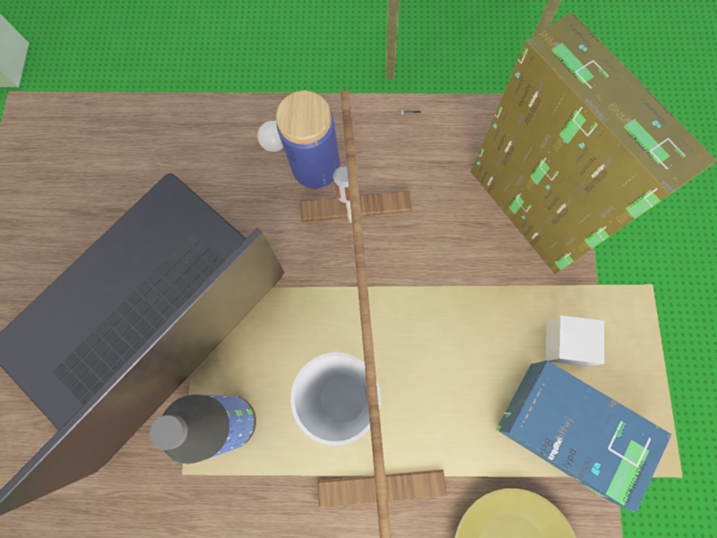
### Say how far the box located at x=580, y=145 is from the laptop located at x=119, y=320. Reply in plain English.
I'd say 611 mm.

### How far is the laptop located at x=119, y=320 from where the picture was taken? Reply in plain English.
Maybe 682 mm.

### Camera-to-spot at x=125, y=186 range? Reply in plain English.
Estimated at 747 mm.

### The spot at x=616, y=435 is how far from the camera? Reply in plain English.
It's roughly 573 mm from the lens.

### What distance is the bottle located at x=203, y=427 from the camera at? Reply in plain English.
Approximately 488 mm.

